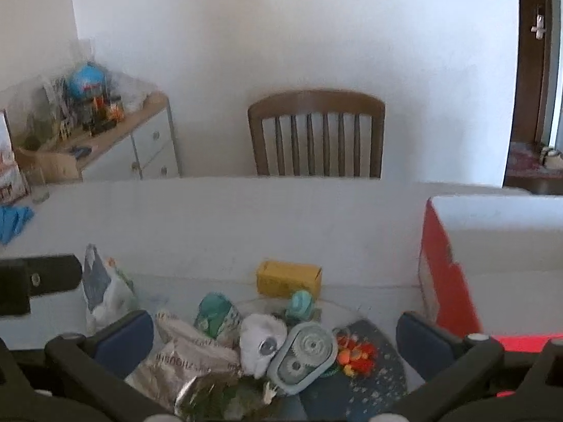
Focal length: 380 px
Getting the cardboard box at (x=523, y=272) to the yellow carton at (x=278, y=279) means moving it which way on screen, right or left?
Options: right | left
left
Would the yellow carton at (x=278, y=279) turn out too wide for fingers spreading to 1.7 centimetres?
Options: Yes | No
Yes
